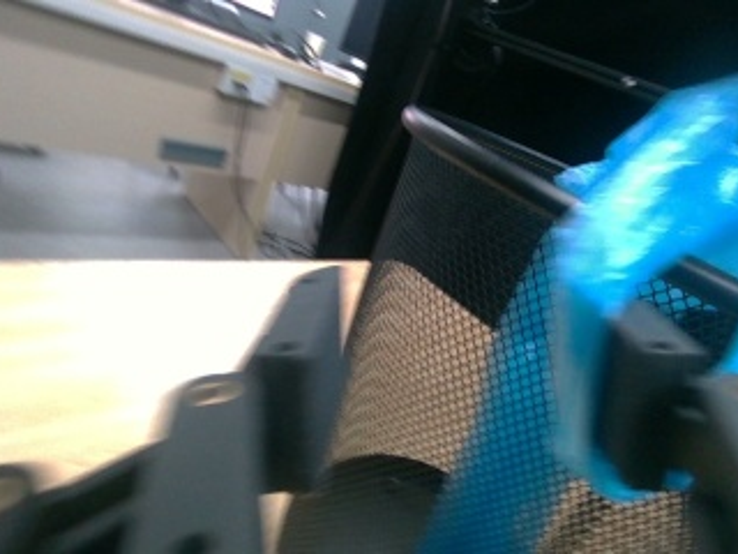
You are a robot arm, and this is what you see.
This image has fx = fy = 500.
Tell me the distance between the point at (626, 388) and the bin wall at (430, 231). 0.11 m
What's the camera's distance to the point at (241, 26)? 1.71 m
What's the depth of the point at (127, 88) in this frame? 1.36 m
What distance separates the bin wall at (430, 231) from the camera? 0.18 m
